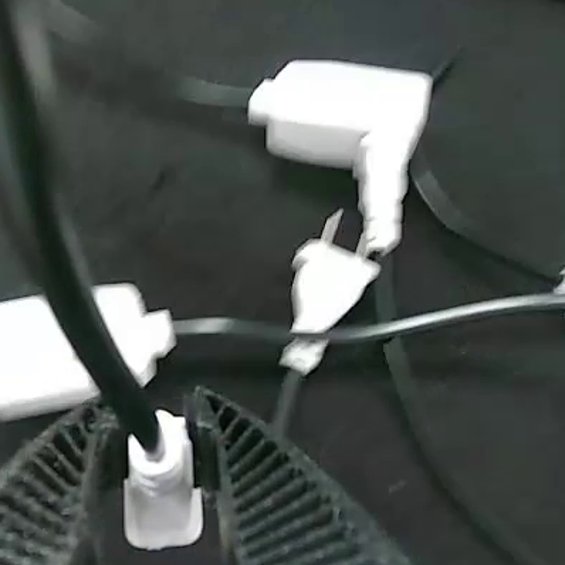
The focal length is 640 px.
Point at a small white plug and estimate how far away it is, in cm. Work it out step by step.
Pixel: (158, 489)
Opposite edges: (124, 480), (193, 480)
Span in the image = 193 - 124 = 69 px
Actual span ≈ 1.4 cm
Distance = focal length * actual span / span in the image = 640 * 1.4 / 69 = 13.0 cm
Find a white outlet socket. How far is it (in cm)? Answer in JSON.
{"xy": [41, 361], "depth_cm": 18.3}
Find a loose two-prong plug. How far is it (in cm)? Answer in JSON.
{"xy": [332, 280], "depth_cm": 20.5}
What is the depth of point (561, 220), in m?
0.23
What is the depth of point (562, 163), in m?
0.24
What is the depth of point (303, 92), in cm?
21.4
